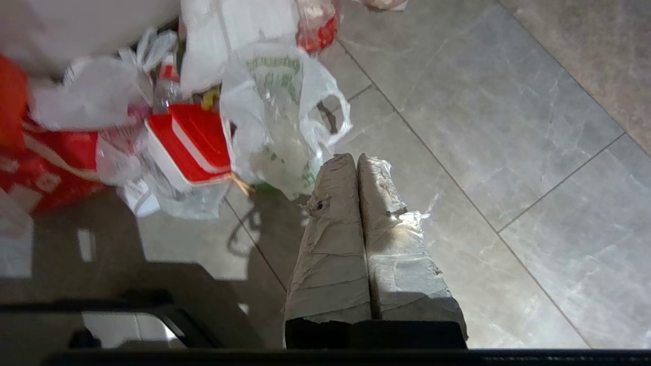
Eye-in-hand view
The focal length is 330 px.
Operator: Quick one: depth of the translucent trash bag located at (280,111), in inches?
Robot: The camera is 18.4 in from the translucent trash bag located at (280,111).
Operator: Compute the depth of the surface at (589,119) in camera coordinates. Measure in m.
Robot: Roughly 0.722 m.
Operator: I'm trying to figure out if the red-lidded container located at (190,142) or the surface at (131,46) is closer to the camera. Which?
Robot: the red-lidded container located at (190,142)
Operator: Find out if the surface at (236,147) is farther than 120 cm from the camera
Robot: No.
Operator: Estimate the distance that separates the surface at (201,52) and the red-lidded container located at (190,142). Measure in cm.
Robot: 18.4 cm
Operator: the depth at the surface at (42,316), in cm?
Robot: Looks like 40.2 cm.
